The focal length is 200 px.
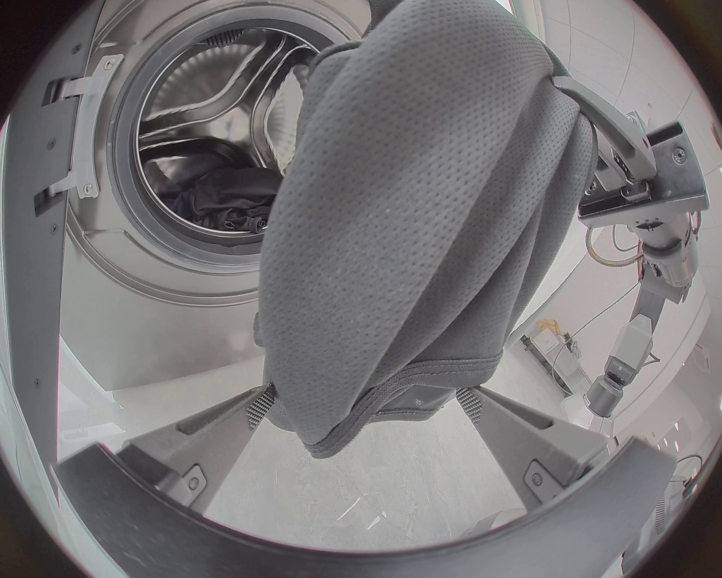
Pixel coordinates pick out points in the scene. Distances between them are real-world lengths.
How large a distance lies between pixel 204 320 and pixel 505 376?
1.62m

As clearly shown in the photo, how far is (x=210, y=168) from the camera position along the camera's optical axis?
308 mm

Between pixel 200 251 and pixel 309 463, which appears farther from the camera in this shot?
pixel 309 463

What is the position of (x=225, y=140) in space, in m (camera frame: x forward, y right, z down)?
(0.300, -0.288, -0.314)

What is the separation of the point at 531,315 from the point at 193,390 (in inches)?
81.23

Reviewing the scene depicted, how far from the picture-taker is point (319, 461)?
33.7cm

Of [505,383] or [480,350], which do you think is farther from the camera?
[505,383]

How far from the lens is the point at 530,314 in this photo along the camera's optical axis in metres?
1.31

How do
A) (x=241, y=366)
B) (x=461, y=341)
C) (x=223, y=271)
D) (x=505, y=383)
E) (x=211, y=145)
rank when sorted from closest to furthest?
(x=461, y=341)
(x=223, y=271)
(x=211, y=145)
(x=241, y=366)
(x=505, y=383)

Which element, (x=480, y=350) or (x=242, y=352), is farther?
(x=242, y=352)

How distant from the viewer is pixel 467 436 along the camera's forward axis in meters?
0.56

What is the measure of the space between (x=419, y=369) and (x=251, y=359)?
48.2cm

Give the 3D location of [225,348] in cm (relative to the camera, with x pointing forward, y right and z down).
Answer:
(34.1, -27.7, 12.5)

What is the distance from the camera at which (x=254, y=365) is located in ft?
1.42

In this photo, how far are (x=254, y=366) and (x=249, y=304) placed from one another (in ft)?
0.73

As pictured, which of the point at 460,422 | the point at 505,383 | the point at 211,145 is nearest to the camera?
the point at 211,145

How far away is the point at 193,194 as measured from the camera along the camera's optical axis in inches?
9.99

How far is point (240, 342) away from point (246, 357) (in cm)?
7.7

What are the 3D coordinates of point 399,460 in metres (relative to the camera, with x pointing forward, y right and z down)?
(0.414, 0.104, 0.465)

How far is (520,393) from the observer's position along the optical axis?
102.3 cm

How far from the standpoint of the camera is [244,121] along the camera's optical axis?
0.30 metres

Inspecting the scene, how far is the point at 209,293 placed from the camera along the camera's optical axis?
9.62 inches

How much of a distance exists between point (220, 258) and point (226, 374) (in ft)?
1.02
